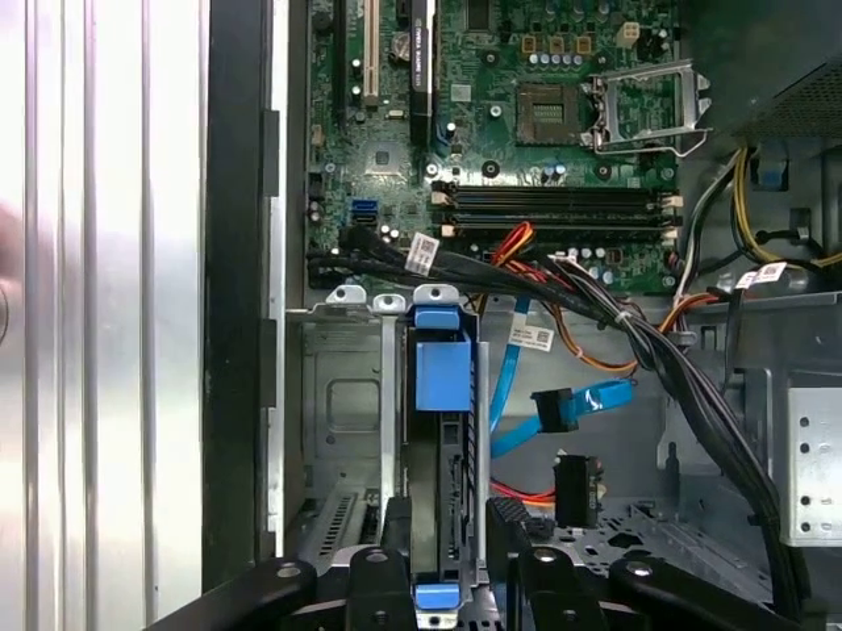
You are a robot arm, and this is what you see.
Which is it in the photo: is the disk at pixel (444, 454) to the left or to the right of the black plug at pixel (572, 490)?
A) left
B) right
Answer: A)
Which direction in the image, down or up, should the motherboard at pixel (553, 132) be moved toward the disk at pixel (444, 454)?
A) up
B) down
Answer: B)
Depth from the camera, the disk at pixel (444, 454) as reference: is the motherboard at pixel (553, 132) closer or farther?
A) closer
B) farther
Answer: B)
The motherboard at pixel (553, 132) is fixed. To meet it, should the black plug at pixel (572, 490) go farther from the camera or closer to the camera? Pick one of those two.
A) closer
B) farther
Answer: B)
